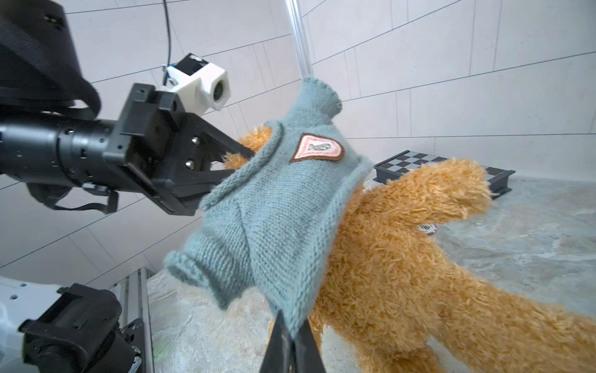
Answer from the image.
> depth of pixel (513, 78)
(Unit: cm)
40.3 cm
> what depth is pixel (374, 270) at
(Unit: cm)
13.7 cm
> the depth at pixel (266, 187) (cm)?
11.3 cm
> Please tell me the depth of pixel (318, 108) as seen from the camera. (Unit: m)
0.153 m
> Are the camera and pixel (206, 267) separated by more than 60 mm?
Yes
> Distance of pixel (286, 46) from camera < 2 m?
Yes
